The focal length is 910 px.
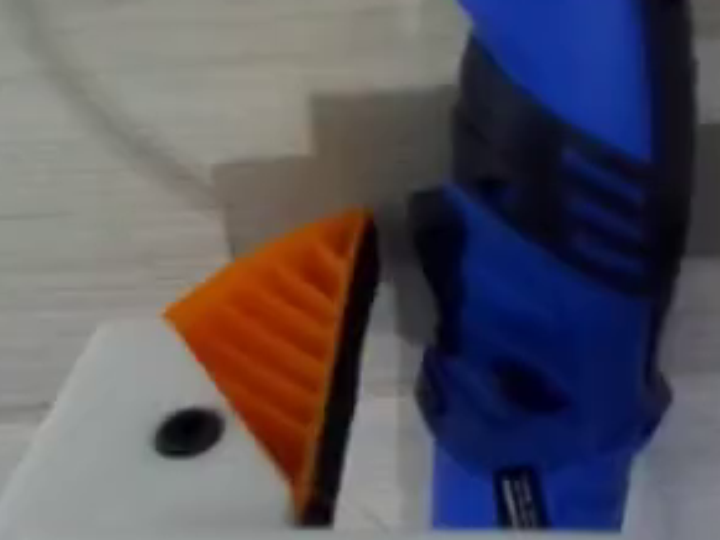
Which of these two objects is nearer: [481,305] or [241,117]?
[481,305]

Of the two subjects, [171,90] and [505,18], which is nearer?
[505,18]

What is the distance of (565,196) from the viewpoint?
156 millimetres

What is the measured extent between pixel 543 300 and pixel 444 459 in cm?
5.4

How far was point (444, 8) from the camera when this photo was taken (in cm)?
17.7

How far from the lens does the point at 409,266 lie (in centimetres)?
21.2

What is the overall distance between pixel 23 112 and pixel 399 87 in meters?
0.08

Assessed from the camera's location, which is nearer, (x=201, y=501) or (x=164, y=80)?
(x=201, y=501)

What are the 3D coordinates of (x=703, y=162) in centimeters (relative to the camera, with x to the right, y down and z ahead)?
(7.5, -2.3, 18.9)

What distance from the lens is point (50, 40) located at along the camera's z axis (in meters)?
0.19

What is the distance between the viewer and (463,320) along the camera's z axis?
17.9cm

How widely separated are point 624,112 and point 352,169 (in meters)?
0.07

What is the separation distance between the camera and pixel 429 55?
0.18 m

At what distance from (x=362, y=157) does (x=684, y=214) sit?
7.0 cm

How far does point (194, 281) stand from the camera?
0.22m

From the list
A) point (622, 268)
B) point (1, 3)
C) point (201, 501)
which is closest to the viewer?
point (201, 501)

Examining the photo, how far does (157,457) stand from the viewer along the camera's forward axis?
0.482 feet

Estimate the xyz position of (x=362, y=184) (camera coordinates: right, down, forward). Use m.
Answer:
(0.001, -0.019, 0.202)

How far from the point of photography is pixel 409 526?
10.31 inches

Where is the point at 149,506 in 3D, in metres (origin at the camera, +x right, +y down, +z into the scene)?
(-0.028, 0.033, 0.138)

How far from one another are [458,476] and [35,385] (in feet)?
0.36

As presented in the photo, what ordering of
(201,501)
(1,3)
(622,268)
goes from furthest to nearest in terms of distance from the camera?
(1,3) > (622,268) > (201,501)

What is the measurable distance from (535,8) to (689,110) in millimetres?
36
